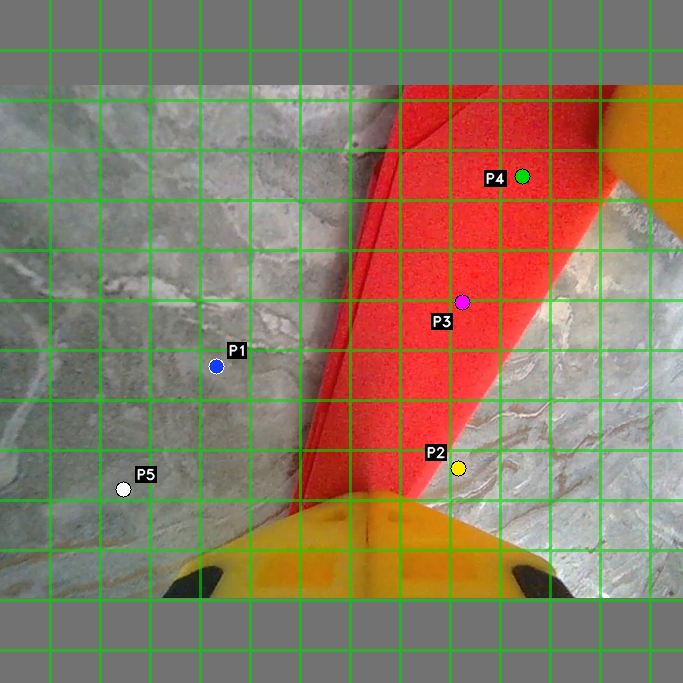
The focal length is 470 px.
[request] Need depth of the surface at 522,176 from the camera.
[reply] ~8.3 centimetres
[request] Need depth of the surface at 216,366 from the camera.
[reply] ~6.8 centimetres
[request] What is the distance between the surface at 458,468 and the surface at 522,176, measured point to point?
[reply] ~6.5 centimetres
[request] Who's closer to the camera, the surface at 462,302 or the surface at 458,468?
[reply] The surface at 462,302
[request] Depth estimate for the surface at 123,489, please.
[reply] ~6.6 centimetres
